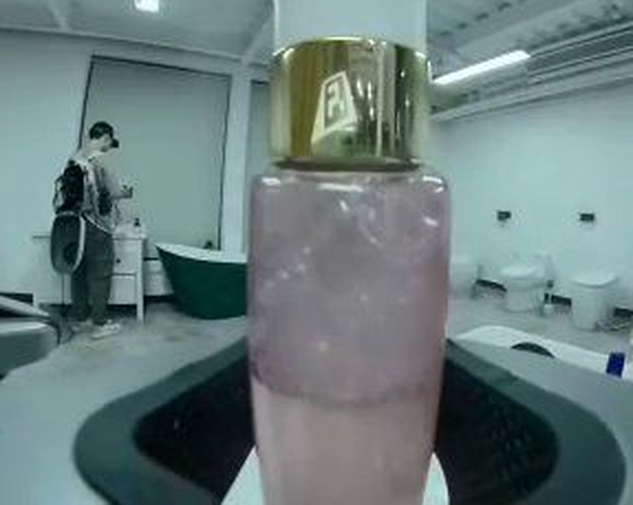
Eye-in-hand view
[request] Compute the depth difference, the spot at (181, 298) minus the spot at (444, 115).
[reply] -1.06 m
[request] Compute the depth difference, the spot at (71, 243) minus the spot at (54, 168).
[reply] -0.39 m
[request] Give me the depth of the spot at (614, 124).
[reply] 2.50 m
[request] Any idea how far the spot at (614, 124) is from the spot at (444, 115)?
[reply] 2.27 m
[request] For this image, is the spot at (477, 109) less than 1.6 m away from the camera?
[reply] no
